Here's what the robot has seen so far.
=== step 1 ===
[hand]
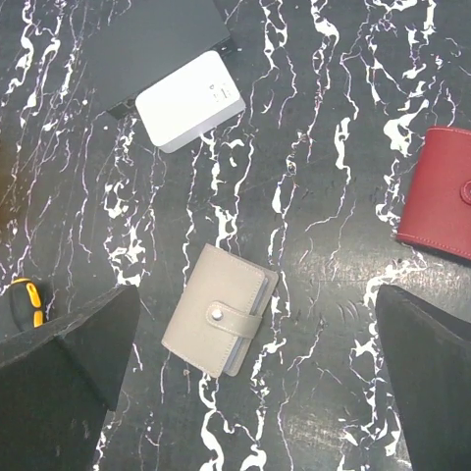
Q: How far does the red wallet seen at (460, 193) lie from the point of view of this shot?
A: 35.1cm.
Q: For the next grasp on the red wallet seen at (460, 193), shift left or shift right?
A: Right.
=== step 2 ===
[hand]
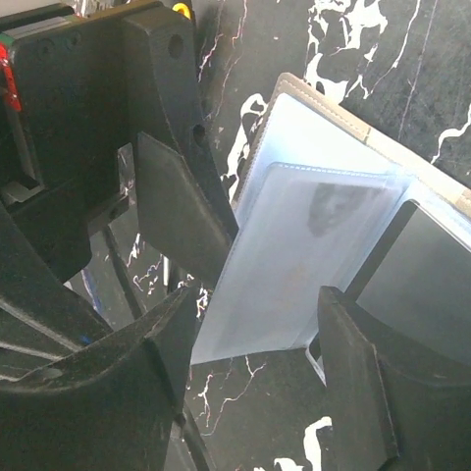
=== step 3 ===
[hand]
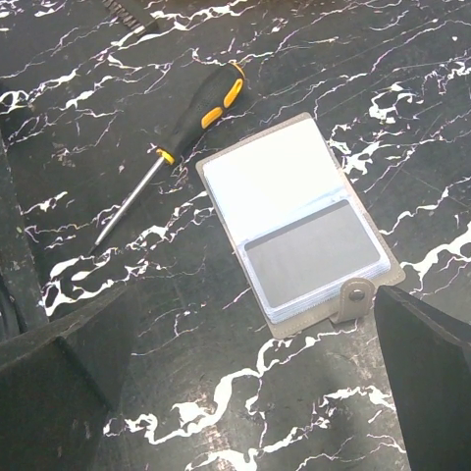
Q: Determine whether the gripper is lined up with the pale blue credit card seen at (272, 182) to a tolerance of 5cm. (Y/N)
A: N.
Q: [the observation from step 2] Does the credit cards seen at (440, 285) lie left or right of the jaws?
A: Right.
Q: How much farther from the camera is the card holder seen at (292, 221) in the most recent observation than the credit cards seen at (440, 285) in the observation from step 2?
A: 17.7cm.
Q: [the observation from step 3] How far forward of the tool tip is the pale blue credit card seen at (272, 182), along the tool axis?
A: 16.3cm.
